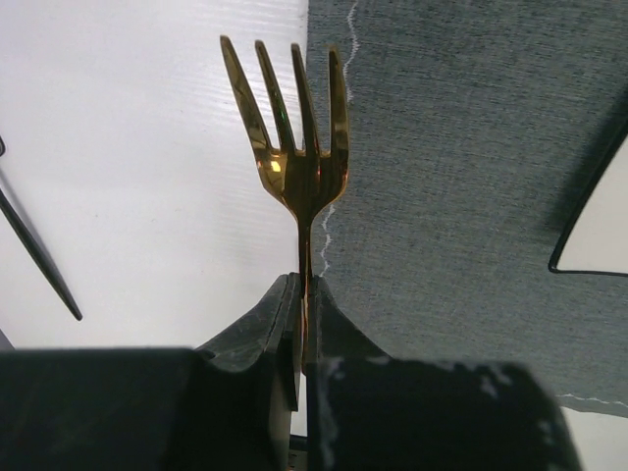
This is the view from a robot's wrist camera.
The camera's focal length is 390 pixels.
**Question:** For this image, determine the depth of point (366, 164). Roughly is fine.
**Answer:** 21 cm

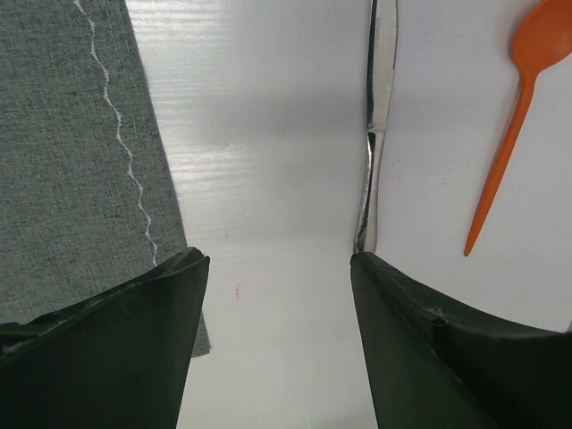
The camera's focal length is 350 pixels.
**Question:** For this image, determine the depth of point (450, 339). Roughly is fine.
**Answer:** 6 cm

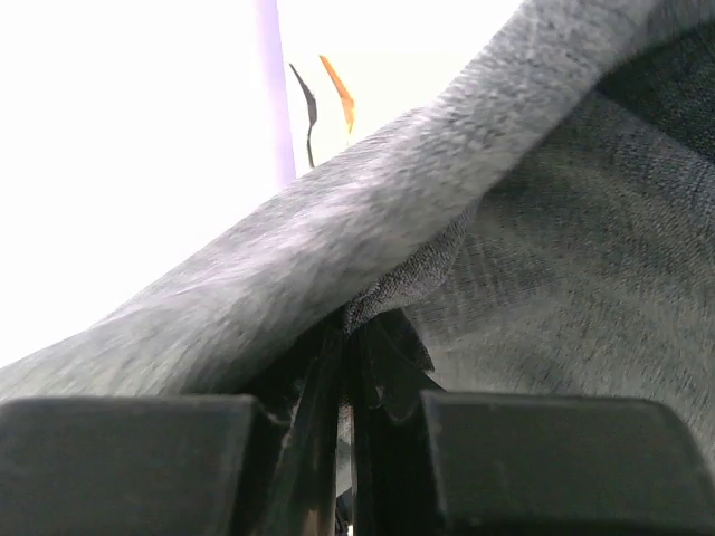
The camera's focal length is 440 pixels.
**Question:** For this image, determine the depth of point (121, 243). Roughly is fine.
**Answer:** 55 cm

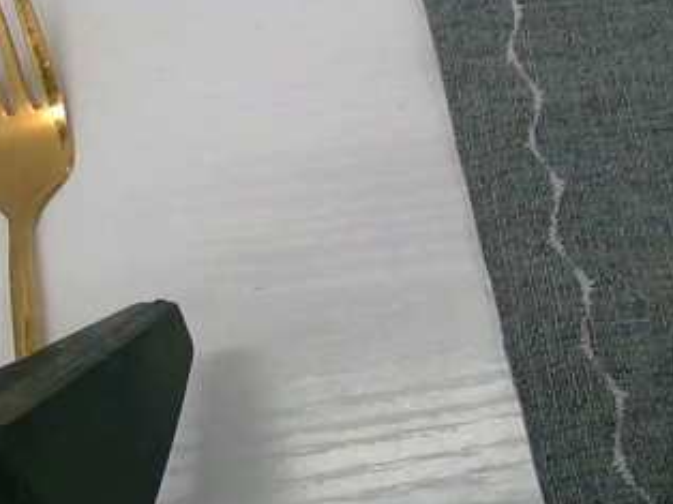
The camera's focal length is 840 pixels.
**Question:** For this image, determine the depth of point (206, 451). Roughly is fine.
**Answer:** 17 cm

